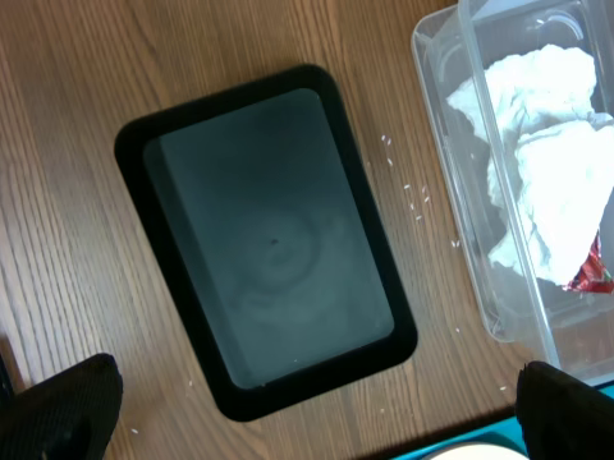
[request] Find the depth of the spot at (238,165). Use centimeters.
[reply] 37.8 centimetres
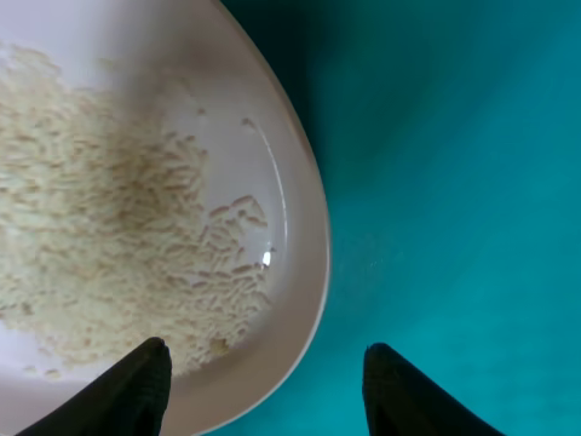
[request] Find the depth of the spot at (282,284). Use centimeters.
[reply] 13.0 centimetres
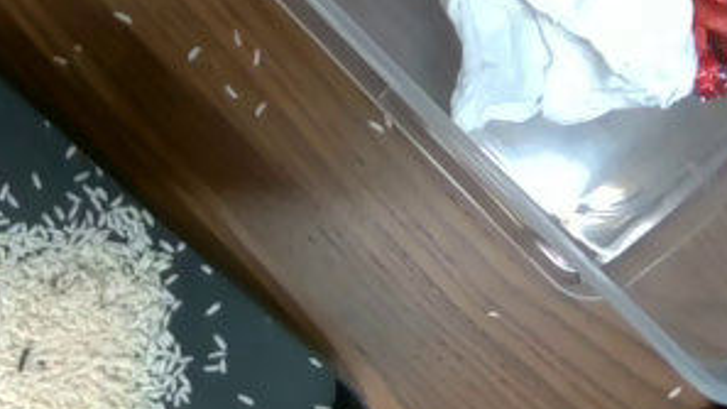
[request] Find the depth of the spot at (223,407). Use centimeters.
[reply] 31.3 centimetres
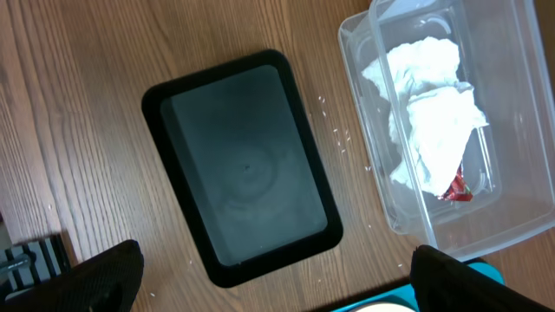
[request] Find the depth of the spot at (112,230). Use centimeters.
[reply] 37.9 centimetres
